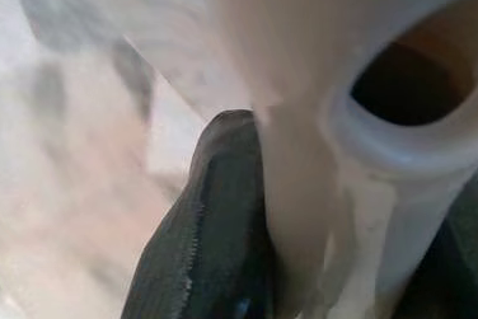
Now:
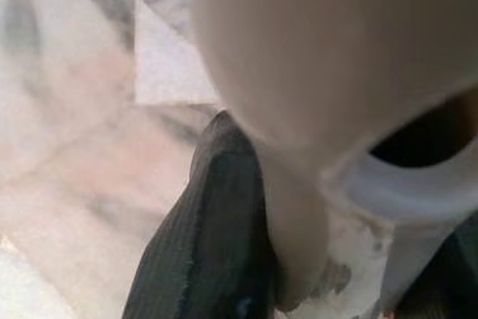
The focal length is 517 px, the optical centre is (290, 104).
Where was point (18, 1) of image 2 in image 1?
[49, 69]
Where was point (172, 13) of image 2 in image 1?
[187, 87]
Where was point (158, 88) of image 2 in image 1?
[168, 158]
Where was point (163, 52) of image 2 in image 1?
[176, 125]
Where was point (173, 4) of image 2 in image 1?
[189, 79]
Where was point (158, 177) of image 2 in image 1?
hidden
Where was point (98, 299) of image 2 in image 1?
out of view
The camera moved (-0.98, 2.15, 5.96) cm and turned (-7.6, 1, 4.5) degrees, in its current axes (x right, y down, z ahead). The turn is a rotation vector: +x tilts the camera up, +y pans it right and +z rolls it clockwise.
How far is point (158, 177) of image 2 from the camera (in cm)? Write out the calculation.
Same point in image 1: hidden, so can't triangulate
Depth: about 86.2 cm
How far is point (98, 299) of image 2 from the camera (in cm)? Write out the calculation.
Same point in image 1: out of view, so can't triangulate
Depth: about 73.4 cm
